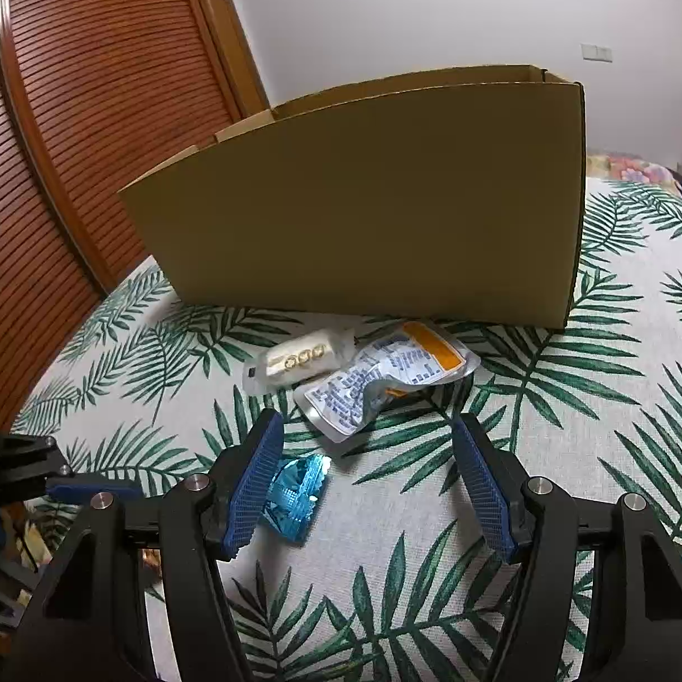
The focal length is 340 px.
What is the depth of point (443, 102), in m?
0.10
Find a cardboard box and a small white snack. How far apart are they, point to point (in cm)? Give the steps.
Cardboard box: at (433, 192), depth ≈ 13.4 cm
Small white snack: at (322, 351), depth ≈ 17.5 cm
Gap in the image plane ≈ 8.5 cm
Depth gap = 17.5 − 13.4 = 4.1 cm
Straight-line distance = √(gap in the image plane² + depth gap²) = √(8.5² + 4.1²) = 9.4 cm
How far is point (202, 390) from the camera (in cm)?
19.7
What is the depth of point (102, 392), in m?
0.22
